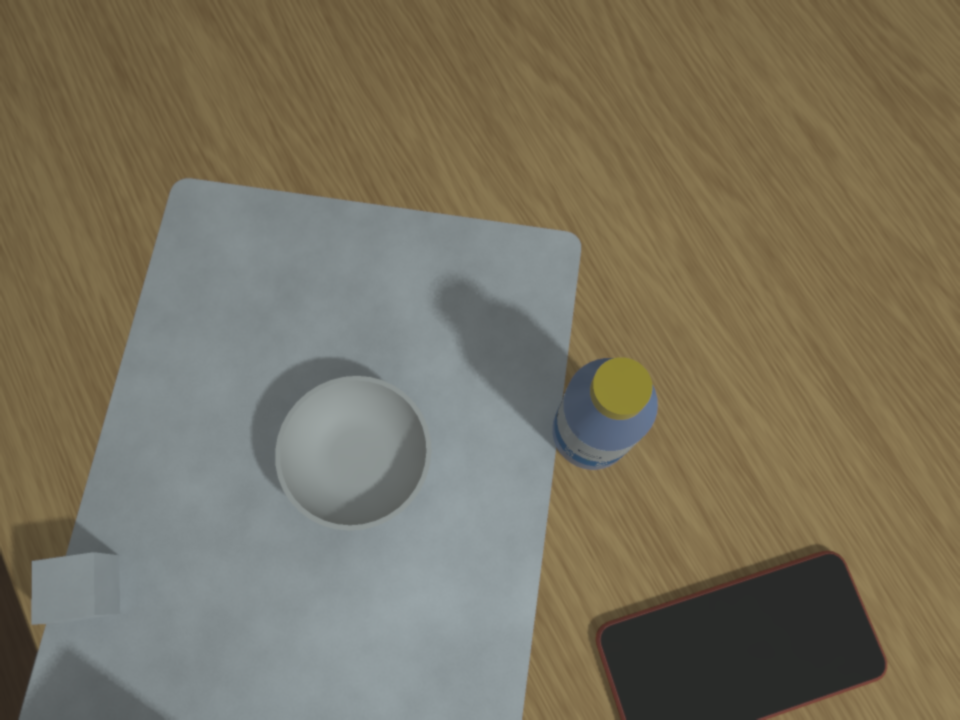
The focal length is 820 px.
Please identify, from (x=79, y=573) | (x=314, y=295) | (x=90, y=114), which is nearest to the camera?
(x=79, y=573)

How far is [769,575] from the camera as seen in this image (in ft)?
1.610

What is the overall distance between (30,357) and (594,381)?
14.68 inches

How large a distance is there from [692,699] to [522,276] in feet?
0.923

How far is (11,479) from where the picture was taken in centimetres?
51.2

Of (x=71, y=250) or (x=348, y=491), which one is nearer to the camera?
(x=348, y=491)

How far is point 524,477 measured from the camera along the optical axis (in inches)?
20.24

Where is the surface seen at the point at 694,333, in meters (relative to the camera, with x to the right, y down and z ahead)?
(0.143, -0.018, 0.542)

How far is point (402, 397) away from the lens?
1.641ft

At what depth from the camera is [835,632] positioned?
482mm

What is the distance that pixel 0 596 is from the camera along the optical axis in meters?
1.353

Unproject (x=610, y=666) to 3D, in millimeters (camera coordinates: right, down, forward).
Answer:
(76, 179, 476)

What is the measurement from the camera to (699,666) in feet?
1.562

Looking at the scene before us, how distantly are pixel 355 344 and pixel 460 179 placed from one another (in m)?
0.140

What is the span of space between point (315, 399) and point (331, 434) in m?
0.027

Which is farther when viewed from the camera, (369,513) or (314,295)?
(314,295)

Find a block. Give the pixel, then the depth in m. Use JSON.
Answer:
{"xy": [75, 588], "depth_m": 0.460}

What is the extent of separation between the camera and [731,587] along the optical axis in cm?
48.9
